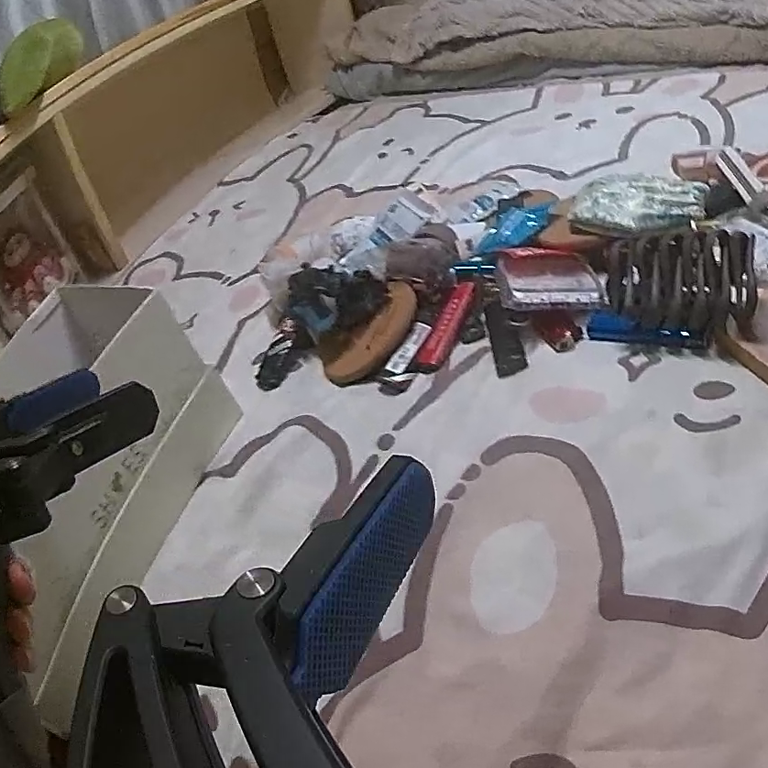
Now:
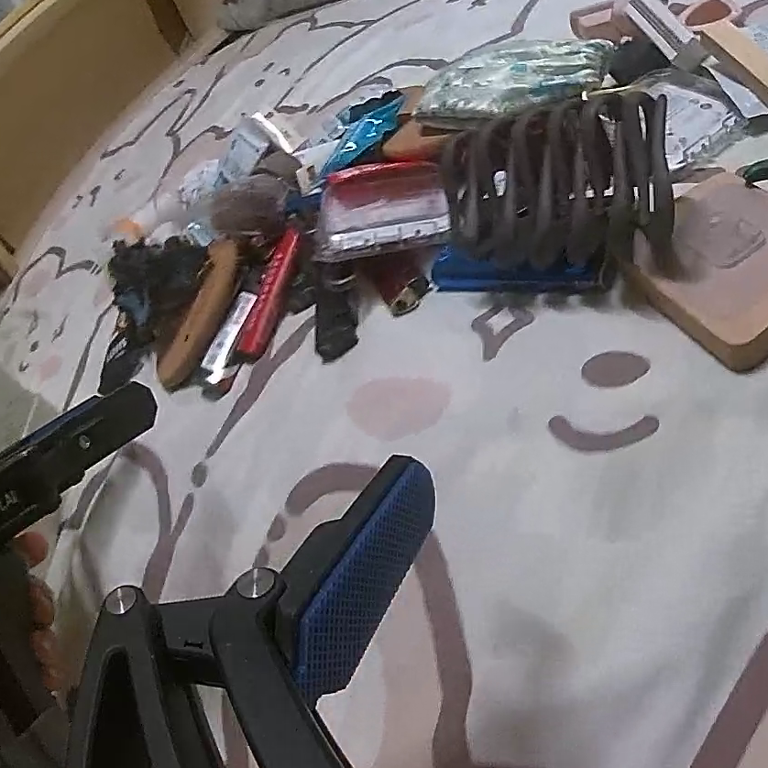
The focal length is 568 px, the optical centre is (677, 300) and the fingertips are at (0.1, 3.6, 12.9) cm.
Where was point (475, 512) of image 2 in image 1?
[625, 463]
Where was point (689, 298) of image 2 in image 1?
[760, 353]
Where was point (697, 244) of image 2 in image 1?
[764, 323]
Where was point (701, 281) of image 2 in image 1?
[767, 344]
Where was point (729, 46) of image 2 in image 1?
out of view
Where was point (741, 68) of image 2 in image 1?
out of view
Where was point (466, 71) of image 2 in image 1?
[609, 193]
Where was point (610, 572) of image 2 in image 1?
[711, 492]
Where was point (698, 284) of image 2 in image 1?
[765, 346]
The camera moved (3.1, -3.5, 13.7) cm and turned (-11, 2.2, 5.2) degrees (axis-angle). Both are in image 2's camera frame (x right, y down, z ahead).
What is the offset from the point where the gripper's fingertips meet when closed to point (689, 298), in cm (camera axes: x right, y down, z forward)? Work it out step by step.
Match in image 1: (760, 353)
Lens distortion: small
With the camera's turn undone = (760, 353) rotated by (11, -2.2, -5.2) degrees = (737, 237)
Parallax in y = 237 - 298 = -61 px
Pixels from centre = 237 - 300 = -63 px
Depth = (focal length * move down - pixels from centre * move ahead) / parallax = (568 * (-3.5) - (-63) * 13.7) / (-61) = (-1988 - (-863.1)) / (-61) = -1124.9 / (-61) = 18.4 cm
Right of the camera = (x - centre x) * depth / focal length = (689 - 677) * 18.4 / 568 = 0.4 cm
Down from the camera = (y - centre y) * depth / focal length = (298 - 300) * 18.4 / 568 = -0.1 cm
Offset = (right, down, depth) - fingertips = (0.4, -0.1, 18.4) - (0.1, 3.6, 12.9) = (0.3, -3.7, 5.5) cm
If I closed now, would that point be between the fingertips? no
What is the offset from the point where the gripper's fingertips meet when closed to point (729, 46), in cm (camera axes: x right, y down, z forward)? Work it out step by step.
Match in image 1: out of view, so can't triangulate
Depth ~ 26.7 cm
Right of the camera ~ 2.6 cm
Down from the camera ~ -12.9 cm
Offset = (right, down, depth) - fingertips = (2.6, -12.9, 26.7) - (0.1, 3.6, 12.9) = (2.5, -16.5, 13.8) cm
If I closed now, would that point be between the fingertips? no
